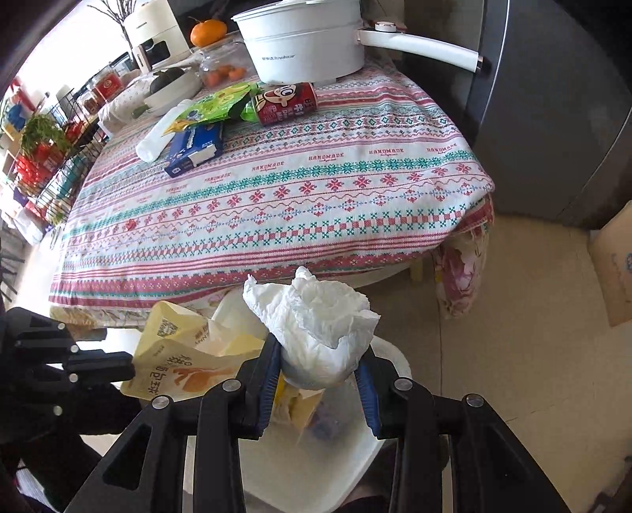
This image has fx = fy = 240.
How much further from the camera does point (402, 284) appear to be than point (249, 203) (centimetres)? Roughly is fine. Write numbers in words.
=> twenty-five centimetres
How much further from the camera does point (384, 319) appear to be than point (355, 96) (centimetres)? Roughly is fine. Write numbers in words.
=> eighteen centimetres
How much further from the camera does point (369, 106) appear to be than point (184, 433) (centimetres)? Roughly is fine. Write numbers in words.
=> twenty-two centimetres
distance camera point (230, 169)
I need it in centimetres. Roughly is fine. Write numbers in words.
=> twenty-seven centimetres
